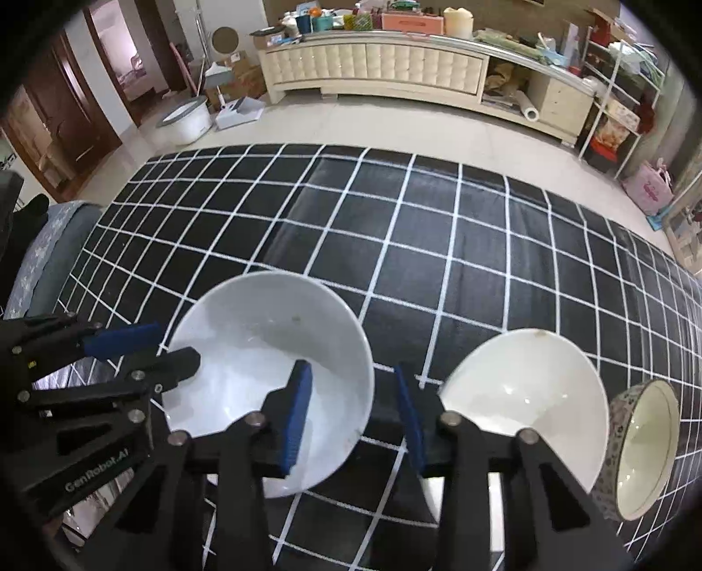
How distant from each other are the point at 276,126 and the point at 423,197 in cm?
121.4

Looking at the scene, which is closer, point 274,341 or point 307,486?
point 307,486

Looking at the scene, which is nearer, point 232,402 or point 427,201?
point 232,402

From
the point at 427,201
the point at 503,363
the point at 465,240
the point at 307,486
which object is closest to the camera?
the point at 307,486

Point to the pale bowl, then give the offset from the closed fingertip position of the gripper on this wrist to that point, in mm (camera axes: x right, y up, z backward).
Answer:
[268,374], offset (-54, -11, -30)

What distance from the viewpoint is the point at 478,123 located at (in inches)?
39.29

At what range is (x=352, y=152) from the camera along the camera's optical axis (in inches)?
10.26

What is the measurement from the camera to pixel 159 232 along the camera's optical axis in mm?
244

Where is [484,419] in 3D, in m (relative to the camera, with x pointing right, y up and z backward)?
(0.082, -0.075, -0.139)

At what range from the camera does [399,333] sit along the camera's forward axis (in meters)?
0.177

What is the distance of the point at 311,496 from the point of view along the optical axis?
135mm

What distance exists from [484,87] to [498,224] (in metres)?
1.377

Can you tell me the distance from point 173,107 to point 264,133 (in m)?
0.830

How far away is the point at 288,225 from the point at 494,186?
0.206 m

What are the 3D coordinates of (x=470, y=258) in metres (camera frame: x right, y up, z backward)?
(0.095, 0.032, -0.197)

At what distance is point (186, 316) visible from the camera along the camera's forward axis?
0.132m

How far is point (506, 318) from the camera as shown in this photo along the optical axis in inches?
6.82

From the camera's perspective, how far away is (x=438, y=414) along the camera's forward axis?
8.2 cm
